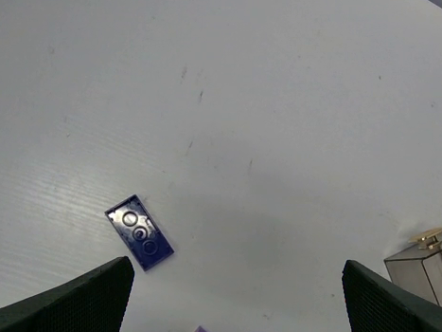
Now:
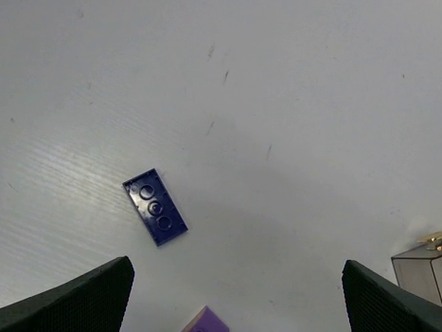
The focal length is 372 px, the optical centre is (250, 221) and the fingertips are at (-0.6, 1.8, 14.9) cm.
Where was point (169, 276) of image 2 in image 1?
[160, 300]
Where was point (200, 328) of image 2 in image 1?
out of view
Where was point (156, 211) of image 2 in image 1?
[141, 237]
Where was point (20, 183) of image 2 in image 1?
[4, 222]
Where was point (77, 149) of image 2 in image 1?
[57, 182]
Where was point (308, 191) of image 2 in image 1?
[294, 200]
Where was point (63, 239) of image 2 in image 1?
[51, 273]
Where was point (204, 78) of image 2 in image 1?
[180, 99]
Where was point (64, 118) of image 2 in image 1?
[43, 153]
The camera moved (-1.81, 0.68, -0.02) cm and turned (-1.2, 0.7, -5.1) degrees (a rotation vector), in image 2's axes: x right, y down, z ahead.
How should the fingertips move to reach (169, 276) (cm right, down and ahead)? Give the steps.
Match in image 1: (160, 300)
Lens distortion: small
Corrected for the turn = (160, 300) rotated by (1.2, -0.7, 5.1) degrees = (149, 284)
Shift in x = 149 − 169 = -20 px
Pixels from centre = 149 − 250 = -101 px
Depth = (focal length × move right − pixels from centre × move ahead) ÷ shift = (372 × (-1.81) − (-101) × (-0.02)) ÷ (-20) = (-673.32 − 2.02) ÷ (-20) = -675.34 ÷ (-20) = 33.8 cm
Right of the camera = (x − centre x) × depth ÷ focal length = (169 − 250) × 33.8 ÷ 372 = -7.4 cm
Down from the camera = (y − centre y) × depth ÷ focal length = (276 − 221) × 33.8 ÷ 372 = 5.0 cm
Offset = (right, down, depth) − fingertips = (-7.4, 5.0, 33.8) − (-0.6, 1.8, 14.9) = (-6.8, 3.2, 18.9) cm
Between the fingers? no
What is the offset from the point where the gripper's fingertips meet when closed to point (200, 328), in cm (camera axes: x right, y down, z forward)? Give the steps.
Match in image 1: out of view, so can't triangulate
Depth by eye ≈ 32.2 cm
Right of the camera = (x − centre x) × depth ÷ focal length = (200 − 250) × 32.2 ÷ 372 = -4.3 cm
Down from the camera = (y − centre y) × depth ÷ focal length = (328 − 221) × 32.2 ÷ 372 = 9.3 cm
Offset = (right, down, depth) − fingertips = (-4.3, 9.3, 32.2) − (-0.6, 1.8, 14.9) = (-3.7, 7.5, 17.3) cm
Between the fingers? no
